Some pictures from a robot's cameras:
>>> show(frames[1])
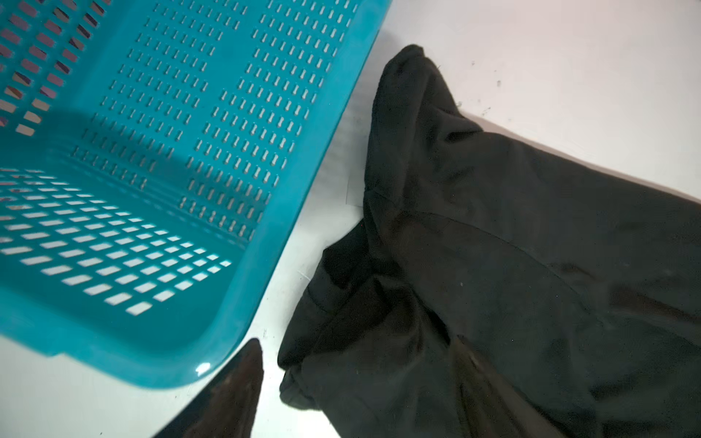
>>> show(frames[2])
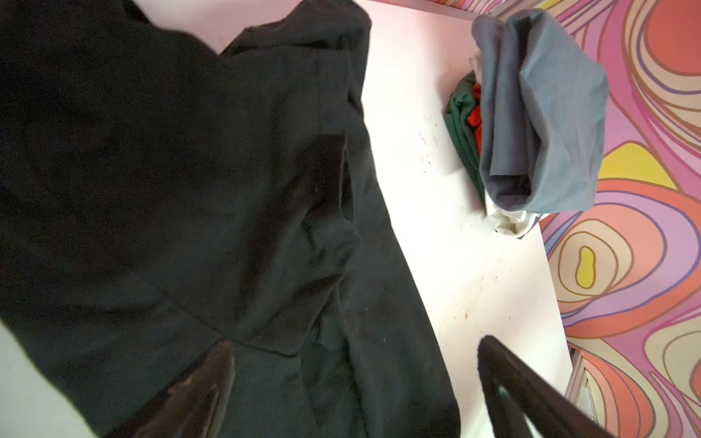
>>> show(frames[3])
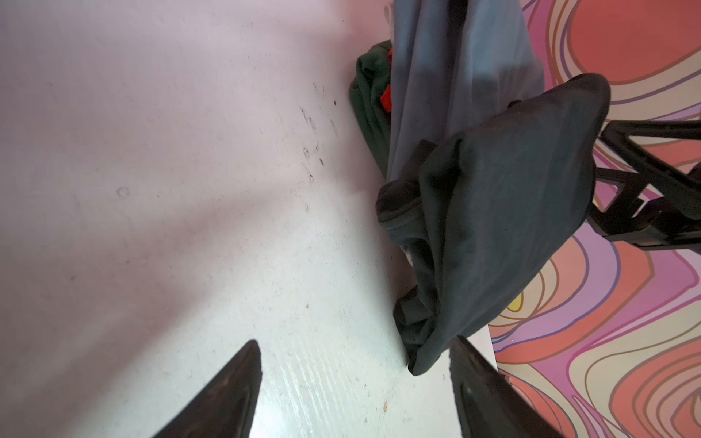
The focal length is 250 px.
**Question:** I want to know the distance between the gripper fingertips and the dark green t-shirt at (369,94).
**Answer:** Something like 18.5 centimetres.

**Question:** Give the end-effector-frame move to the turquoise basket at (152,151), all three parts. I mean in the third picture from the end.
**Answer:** It's 16.7 centimetres left, 4.0 centimetres up and 14.9 centimetres forward.

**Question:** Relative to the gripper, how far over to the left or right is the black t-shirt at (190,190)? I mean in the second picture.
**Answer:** Just about 9.3 centimetres left.

